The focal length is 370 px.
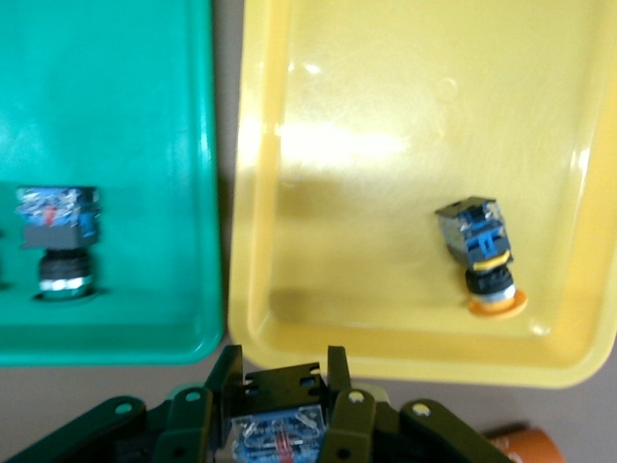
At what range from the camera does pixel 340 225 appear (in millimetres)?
263

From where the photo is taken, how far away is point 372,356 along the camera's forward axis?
0.258 m

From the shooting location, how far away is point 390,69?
0.246m

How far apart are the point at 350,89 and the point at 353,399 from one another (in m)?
0.198

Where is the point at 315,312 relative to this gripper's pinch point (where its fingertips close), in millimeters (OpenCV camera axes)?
(14, -2, 109)

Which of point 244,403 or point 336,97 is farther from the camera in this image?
point 336,97

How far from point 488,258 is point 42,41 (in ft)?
1.037

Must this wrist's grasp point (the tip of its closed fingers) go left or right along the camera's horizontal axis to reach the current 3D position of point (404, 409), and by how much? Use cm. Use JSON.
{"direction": "right", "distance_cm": 3.8}

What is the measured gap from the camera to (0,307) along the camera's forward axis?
0.877 feet

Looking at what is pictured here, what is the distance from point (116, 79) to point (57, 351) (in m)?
0.188

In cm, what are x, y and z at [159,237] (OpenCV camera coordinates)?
(-10.7, 0.3, 26.2)

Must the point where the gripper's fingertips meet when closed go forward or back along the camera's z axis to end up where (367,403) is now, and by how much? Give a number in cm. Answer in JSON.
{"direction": "back", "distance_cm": 5.0}

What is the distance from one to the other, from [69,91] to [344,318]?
24.3 centimetres

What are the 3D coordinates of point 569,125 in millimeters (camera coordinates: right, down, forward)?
(179, -74, 256)

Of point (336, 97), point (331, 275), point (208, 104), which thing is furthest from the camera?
point (331, 275)

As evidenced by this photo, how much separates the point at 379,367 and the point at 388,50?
213mm

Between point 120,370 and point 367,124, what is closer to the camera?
point 367,124

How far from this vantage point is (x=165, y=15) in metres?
0.237

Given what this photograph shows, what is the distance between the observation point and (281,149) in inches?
9.90

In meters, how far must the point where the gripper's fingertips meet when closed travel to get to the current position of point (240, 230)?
0.099

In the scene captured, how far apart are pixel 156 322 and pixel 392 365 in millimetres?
172

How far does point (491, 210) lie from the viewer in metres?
0.232

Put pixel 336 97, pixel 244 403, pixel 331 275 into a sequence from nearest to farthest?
pixel 244 403
pixel 336 97
pixel 331 275

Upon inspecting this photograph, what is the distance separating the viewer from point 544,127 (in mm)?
256

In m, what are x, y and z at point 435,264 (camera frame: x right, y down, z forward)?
(0.090, 0.023, 0.270)

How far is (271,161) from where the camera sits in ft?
0.798

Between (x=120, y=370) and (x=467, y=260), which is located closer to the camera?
(x=467, y=260)
